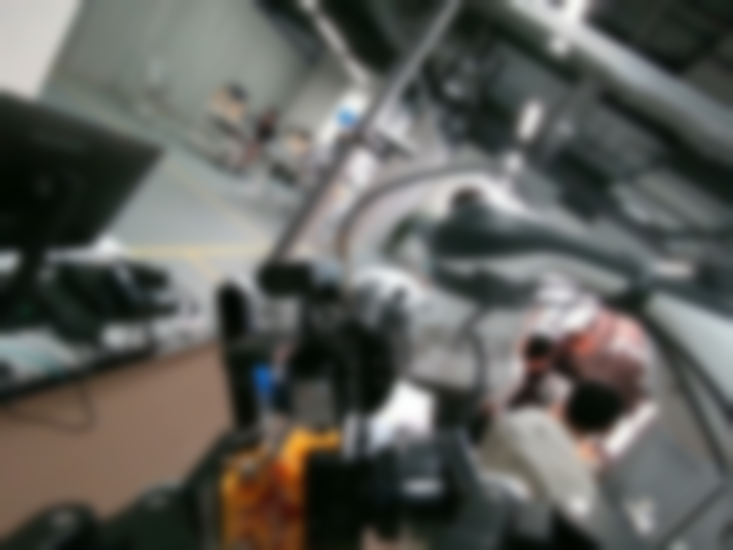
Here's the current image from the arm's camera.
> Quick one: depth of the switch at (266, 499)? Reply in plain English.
Roughly 12.6 centimeters.
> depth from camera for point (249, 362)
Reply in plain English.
Estimated at 22.8 centimeters.
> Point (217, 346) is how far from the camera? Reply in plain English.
125.5 centimeters.
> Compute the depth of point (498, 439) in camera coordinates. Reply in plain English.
It's roughly 184.3 centimeters from the lens.
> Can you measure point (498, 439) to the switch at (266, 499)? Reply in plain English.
Somewhere around 190.5 centimeters.
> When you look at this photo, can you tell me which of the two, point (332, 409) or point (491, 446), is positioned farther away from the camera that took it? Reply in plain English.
The farther one is point (491, 446).
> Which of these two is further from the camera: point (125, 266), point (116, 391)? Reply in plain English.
Point (125, 266) is further away.
